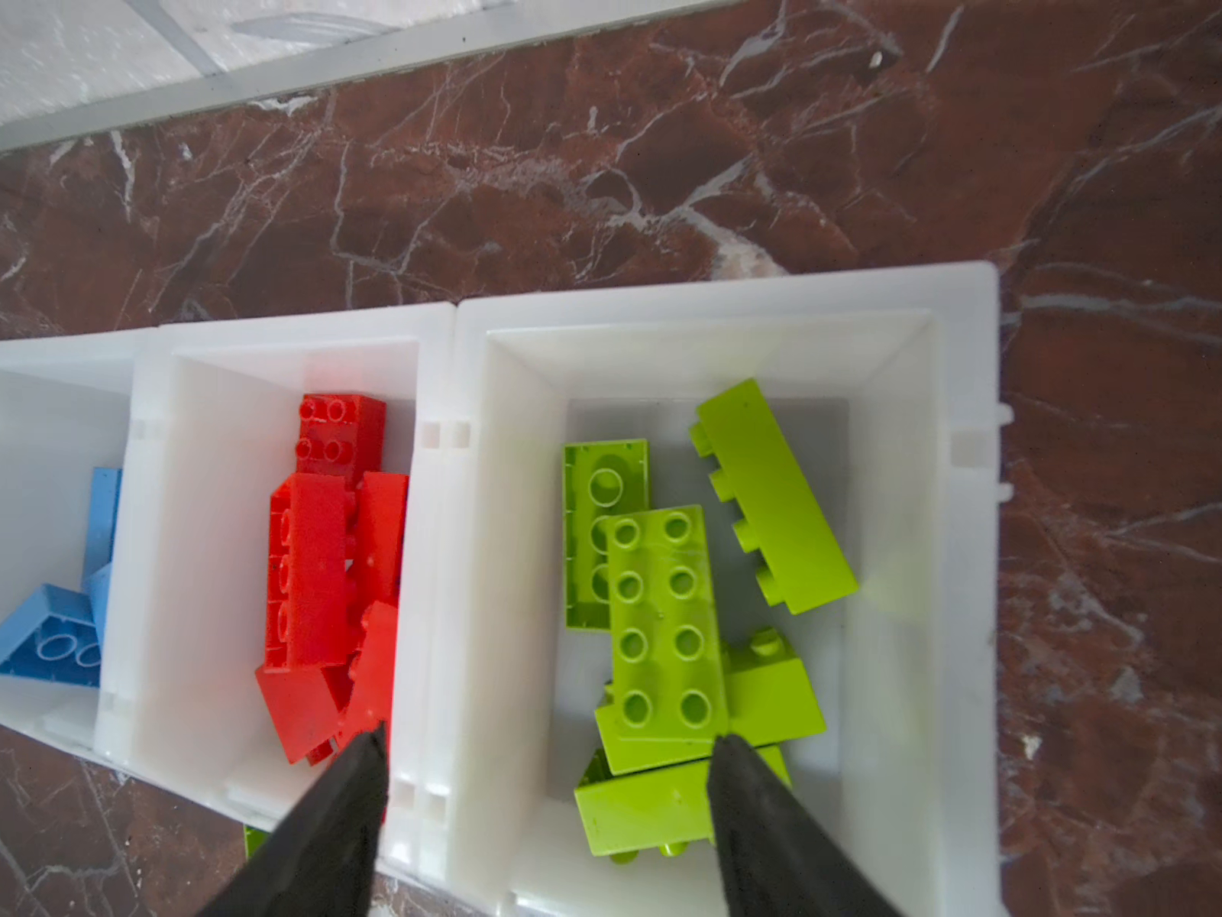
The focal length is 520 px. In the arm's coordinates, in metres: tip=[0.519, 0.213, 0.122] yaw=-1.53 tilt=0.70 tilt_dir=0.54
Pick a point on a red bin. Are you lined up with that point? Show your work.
Red bin: at (302, 333)
Spot straight below the gripper: (614, 671)
Gap right in the picture: about -0.086 m
Gap up in the picture: about 0.096 m
Picture right, in the arm's axes = (cos(yaw), sin(yaw)) = (cos(-1.53), sin(-1.53)) = (0.041, -0.999)
Picture up, in the arm's axes = (-sin(yaw), cos(yaw)) = (0.999, 0.041)
Move = gap right * picture right + gap up * picture up = -0.086 * (0.041, -0.999) + 0.096 * (0.999, 0.041) = (0.092, 0.090) m
New position = tip + move = (0.519, 0.213) + (0.092, 0.090) = (0.611, 0.303) m
Length of the move = sqrt(0.092^2 + 0.090^2) = 0.129 m
Lined up (within 0.02 m)? 0.129 >= 0.02, so no
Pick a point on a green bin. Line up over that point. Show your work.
Green bin: at (715, 306)
Spot straight below the gripper: (614, 671)
Gap right in the picture: about 0.034 m
Gap up in the picture: about 0.086 m
Picture right, in the arm's axes = (cos(yaw), sin(yaw)) = (cos(-1.53), sin(-1.53)) = (0.041, -0.999)
Picture up, in the arm's axes = (-sin(yaw), cos(yaw)) = (0.999, 0.041)
Move = gap right * picture right + gap up * picture up = 0.034 * (0.041, -0.999) + 0.086 * (0.999, 0.041) = (0.087, -0.030) m
New position = tip + move = (0.519, 0.213) + (0.087, -0.030) = (0.606, 0.183) m
Length of the move = sqrt(0.087^2 + (-0.030)^2) = 0.092 m
Lined up before moving (within 0.02 m)? 0.092 >= 0.02, so no
